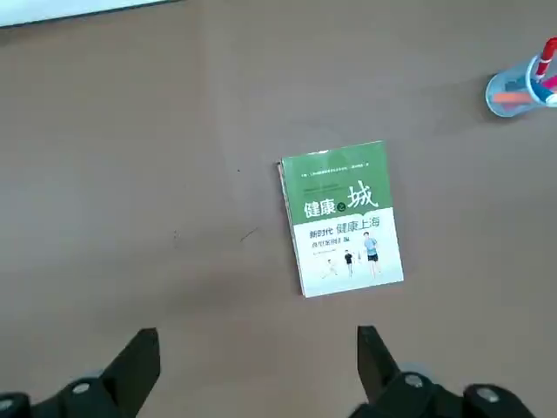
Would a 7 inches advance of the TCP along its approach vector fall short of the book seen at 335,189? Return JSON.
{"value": true}
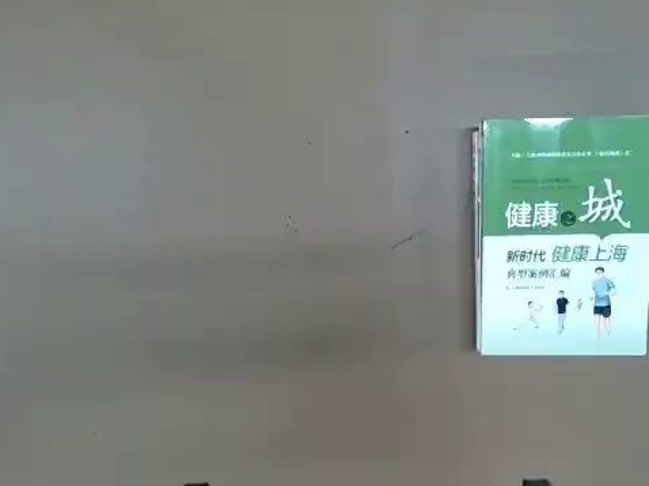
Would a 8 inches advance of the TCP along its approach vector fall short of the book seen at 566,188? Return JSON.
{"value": true}
